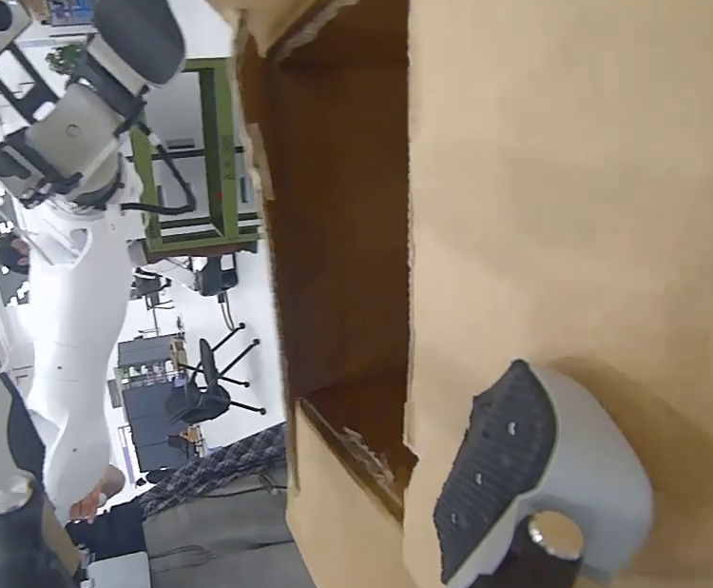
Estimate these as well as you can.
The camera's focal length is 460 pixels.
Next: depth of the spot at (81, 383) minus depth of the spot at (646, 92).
33.7 cm.

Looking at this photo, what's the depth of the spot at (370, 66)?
27.6 cm.

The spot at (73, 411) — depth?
42.6 cm.

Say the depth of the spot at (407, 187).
34.8 cm.

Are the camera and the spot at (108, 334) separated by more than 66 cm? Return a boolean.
False

